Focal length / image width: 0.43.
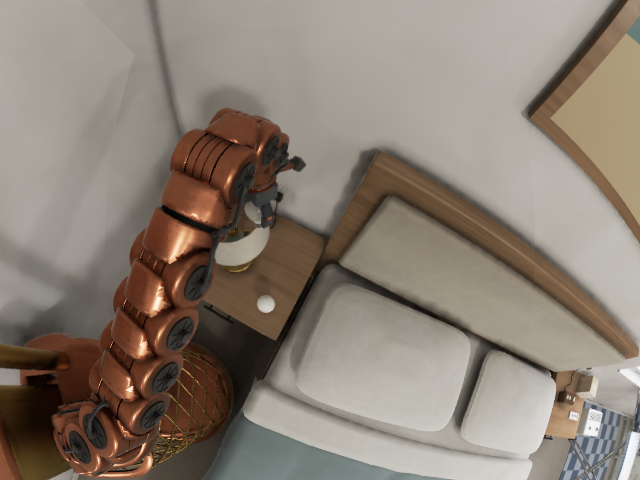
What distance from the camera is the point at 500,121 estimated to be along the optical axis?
410mm

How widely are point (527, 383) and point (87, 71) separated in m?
1.911

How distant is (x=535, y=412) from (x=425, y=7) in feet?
5.013

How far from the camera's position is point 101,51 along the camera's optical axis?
0.404 meters

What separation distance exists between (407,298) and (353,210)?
0.479 meters

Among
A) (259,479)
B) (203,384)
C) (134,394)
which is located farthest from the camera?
(203,384)

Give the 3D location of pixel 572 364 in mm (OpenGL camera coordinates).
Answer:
(1263, -623, -850)

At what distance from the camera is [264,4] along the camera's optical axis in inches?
15.75

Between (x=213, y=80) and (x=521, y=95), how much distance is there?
74.2cm

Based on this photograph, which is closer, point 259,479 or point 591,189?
point 591,189

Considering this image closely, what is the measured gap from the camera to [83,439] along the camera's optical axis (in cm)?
21.2

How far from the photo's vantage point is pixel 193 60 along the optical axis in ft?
1.942

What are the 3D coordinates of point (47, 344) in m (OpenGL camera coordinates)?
(-0.757, -0.290, -0.449)

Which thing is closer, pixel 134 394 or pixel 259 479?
pixel 134 394

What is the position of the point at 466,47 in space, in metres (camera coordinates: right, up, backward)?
(0.244, 0.321, -0.331)

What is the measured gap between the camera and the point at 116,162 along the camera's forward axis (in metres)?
0.677

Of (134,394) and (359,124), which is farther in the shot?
(359,124)

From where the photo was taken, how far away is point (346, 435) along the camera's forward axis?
79.5 centimetres

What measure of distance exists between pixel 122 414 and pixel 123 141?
77.2cm

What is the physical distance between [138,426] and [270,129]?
42.7 centimetres

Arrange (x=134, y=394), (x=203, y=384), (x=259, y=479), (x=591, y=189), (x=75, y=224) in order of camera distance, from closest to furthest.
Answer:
1. (x=134, y=394)
2. (x=591, y=189)
3. (x=75, y=224)
4. (x=259, y=479)
5. (x=203, y=384)

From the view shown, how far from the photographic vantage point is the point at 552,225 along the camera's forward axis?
1.702 feet

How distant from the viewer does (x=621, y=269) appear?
0.450 metres
